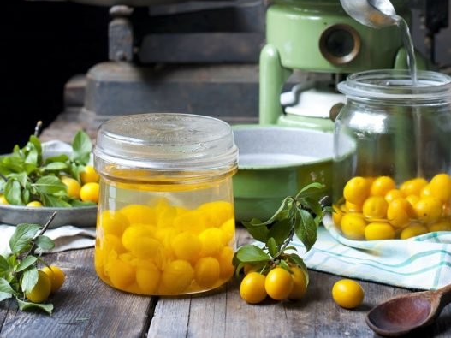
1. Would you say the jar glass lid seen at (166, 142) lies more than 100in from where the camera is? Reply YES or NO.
NO
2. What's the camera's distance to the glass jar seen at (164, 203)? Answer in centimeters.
I'd say 129.7cm.
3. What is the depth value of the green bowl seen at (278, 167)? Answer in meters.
The green bowl seen at (278, 167) sits about 1.442m away.
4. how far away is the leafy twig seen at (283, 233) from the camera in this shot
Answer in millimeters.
I'd say 1306mm.
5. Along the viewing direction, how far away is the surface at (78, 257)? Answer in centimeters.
Its depth is about 140.0cm.
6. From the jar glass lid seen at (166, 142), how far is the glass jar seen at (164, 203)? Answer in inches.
roughly 2.1in
